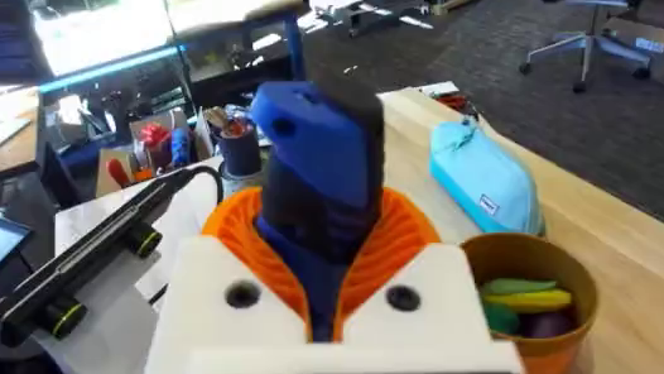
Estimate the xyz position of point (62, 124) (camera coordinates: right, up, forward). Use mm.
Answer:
(-1419, 329, 2351)

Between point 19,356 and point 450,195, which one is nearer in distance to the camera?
point 19,356

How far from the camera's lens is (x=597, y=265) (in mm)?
574

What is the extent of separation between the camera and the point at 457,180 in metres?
0.657

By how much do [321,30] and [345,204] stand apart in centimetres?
397.1

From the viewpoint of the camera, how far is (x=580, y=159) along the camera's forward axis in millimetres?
2086

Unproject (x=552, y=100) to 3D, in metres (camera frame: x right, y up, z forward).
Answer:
(1.171, 0.463, 2.508)

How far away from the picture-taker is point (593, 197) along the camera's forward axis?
0.669 metres

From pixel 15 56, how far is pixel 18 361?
4.509 ft

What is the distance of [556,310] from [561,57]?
2.863m

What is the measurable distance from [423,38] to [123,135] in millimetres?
2254

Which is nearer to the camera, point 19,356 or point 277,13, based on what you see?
point 19,356

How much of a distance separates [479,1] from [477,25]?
1.992ft

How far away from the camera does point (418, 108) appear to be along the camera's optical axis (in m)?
0.922

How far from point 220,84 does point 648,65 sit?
2.307 m

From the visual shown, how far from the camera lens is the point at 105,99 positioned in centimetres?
237.0

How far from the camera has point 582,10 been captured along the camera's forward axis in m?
3.491

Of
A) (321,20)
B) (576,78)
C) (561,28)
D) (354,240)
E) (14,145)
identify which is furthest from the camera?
(321,20)

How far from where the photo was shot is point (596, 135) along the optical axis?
2208 millimetres

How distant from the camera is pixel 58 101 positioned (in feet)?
7.743

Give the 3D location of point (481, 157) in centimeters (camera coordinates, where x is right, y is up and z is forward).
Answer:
(20.2, 4.1, 63.6)

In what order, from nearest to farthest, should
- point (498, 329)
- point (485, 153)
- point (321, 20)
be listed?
point (498, 329) < point (485, 153) < point (321, 20)
